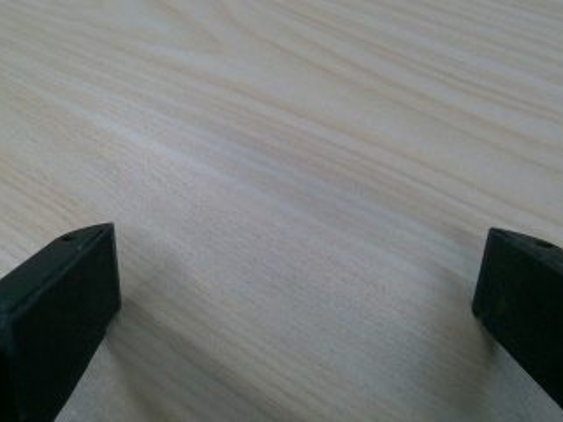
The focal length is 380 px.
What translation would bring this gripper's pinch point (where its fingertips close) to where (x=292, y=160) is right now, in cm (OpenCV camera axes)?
(0.2, -2.2, 0.9)

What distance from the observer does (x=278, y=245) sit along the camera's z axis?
10.9 cm

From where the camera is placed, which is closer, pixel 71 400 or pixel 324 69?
pixel 71 400

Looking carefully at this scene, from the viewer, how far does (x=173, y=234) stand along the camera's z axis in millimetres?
109

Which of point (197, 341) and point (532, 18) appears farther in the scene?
point (532, 18)

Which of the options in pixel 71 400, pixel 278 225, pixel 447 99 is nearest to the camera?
pixel 71 400

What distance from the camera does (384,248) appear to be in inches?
4.35

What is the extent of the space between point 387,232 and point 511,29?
104mm

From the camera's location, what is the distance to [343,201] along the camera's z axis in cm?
11.6

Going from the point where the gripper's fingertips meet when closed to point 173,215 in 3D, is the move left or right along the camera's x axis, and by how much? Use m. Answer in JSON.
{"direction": "left", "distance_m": 0.034}

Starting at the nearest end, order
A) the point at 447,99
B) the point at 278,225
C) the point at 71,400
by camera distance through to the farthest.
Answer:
the point at 71,400, the point at 278,225, the point at 447,99

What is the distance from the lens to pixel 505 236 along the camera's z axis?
3.22 inches

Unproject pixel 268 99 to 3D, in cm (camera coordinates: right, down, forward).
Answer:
(-0.5, -3.9, 13.2)

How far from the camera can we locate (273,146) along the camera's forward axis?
124 millimetres

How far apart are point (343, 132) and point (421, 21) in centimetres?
6.4

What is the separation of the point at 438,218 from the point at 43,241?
4.54 inches

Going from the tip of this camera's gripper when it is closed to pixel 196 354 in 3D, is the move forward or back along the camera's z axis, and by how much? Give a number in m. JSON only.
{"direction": "back", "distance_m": 0.017}

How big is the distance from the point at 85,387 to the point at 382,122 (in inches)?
4.59

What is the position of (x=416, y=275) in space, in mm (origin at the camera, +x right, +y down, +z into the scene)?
(37, 18, 108)

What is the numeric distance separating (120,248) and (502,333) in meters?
0.096

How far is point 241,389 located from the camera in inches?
3.64

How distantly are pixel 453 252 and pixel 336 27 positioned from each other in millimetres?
95

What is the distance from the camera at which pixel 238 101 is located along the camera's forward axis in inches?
5.17

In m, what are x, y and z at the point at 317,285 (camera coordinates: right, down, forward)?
(0.010, 0.020, 0.105)

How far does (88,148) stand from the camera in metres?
0.120

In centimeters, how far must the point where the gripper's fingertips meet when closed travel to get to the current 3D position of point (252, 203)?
1.4
